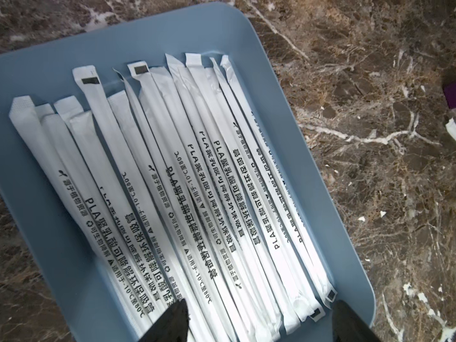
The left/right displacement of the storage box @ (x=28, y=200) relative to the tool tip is 13.9 cm to the left.
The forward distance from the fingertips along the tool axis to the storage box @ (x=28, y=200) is 5.3 cm.
